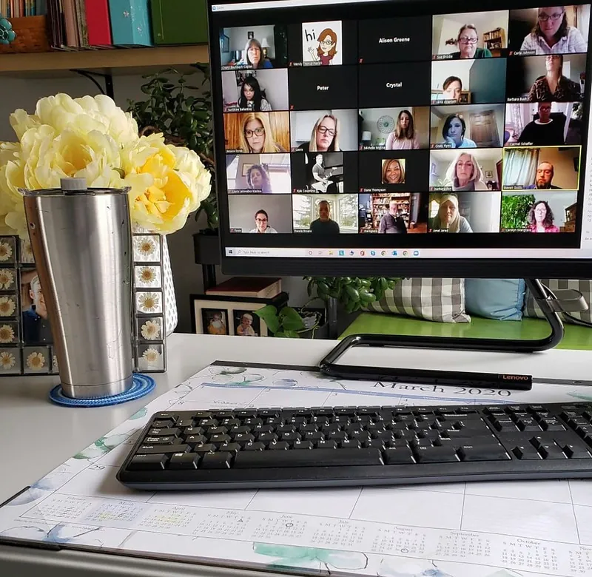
physical length of the stainless steel tumbler = 205 millimetres
physical length of the monitor stand = 285 millimetres
physical length of the blue coaster = 100 millimetres
physical length of the keyboard key at [309, 458] = 113 millimetres
the stainless steel tumbler width across = 83 millimetres
point-to-point distance the blue coaster at [130, 395]–the monitor stand at [452, 343] = 355 millimetres
lens-to-monitor stand distance = 1031 millimetres
